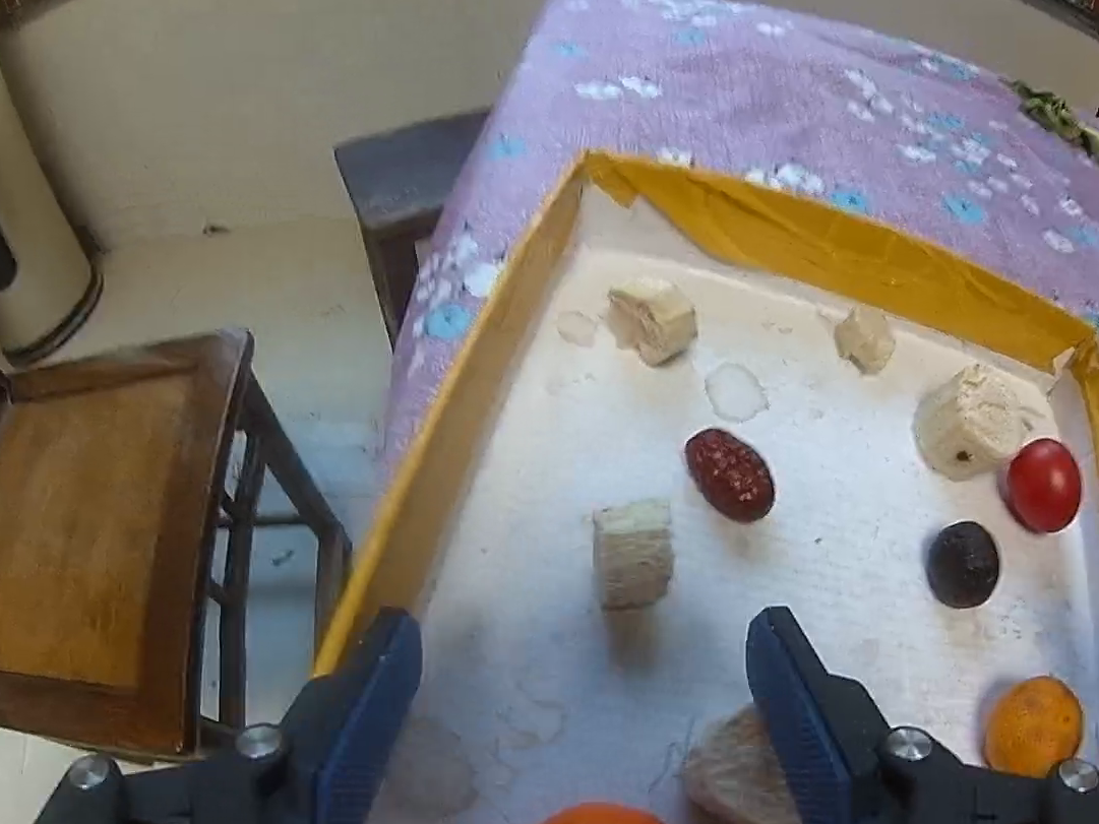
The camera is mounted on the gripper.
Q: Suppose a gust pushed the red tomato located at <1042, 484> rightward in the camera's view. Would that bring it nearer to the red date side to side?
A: No.
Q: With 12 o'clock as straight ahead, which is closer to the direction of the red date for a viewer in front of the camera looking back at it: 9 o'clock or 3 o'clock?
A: 9 o'clock.
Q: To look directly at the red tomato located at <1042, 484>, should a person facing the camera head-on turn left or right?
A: Left.
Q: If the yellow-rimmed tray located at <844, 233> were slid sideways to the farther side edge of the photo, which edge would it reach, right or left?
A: Left.
